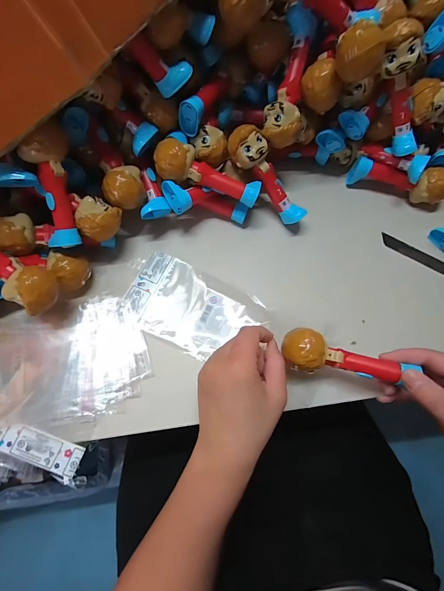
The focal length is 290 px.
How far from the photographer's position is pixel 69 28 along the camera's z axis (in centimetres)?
21.1

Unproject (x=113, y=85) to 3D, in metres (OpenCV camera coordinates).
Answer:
(-0.102, -0.199, 0.277)

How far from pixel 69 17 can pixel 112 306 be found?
0.808 feet

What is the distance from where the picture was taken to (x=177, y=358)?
0.327 meters

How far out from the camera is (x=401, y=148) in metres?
0.354

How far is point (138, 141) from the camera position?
315mm

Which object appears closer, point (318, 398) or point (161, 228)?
point (318, 398)

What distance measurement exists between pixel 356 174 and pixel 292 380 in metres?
0.286

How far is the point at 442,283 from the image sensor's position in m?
0.370

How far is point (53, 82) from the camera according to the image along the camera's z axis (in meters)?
0.230

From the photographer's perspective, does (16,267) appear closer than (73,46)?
No

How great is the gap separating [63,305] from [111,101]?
0.725 feet

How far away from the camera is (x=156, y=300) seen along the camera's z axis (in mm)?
344

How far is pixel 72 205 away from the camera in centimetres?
30.7

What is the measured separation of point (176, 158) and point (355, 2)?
0.247 m

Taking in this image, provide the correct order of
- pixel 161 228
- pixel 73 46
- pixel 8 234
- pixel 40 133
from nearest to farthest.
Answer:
pixel 73 46 < pixel 40 133 < pixel 8 234 < pixel 161 228

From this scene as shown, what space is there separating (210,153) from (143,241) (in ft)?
0.432

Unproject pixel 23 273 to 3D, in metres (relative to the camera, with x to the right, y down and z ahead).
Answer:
(-0.185, -0.020, 0.272)

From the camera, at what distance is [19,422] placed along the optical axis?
29.4 cm

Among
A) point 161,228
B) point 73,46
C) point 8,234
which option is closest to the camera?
point 73,46

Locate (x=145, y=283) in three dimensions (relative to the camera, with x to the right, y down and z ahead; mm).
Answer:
(-91, -14, 349)

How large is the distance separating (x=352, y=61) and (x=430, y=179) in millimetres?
183
